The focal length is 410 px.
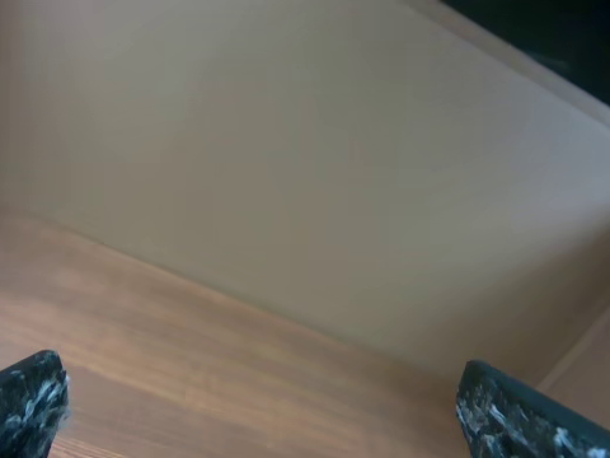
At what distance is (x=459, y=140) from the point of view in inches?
36.74

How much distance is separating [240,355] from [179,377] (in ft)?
0.515

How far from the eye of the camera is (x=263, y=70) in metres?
0.838

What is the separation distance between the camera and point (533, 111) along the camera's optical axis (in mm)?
925

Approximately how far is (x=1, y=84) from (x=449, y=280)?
1109 millimetres

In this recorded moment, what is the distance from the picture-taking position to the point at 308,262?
1014 mm

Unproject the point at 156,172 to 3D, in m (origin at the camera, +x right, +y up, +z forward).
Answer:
(-0.331, 0.126, 0.893)

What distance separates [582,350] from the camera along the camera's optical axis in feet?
3.847

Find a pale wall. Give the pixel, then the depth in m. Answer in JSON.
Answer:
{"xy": [305, 167], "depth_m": 0.923}

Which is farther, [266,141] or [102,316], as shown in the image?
[266,141]

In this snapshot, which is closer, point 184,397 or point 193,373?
point 184,397

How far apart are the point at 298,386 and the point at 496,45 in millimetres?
792

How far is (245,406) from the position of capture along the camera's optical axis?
70.9 cm

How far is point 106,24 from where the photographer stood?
0.773m

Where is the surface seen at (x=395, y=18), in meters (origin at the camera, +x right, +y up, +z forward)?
(0.177, 0.414, 0.828)

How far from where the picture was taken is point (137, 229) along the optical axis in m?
0.939

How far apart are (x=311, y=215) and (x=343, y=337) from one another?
351mm

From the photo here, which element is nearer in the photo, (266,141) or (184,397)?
(184,397)
